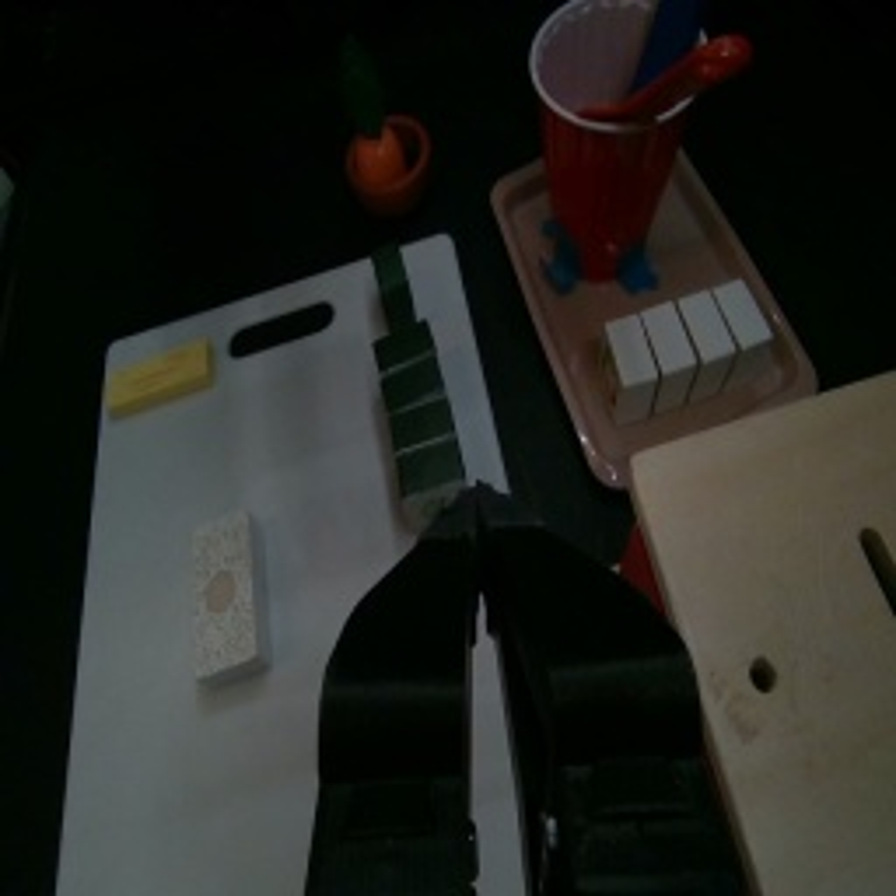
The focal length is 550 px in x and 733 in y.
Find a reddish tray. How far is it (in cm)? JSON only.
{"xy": [691, 246], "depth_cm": 40.2}
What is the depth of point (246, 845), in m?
0.286
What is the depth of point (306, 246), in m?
0.461
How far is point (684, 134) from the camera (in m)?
0.454
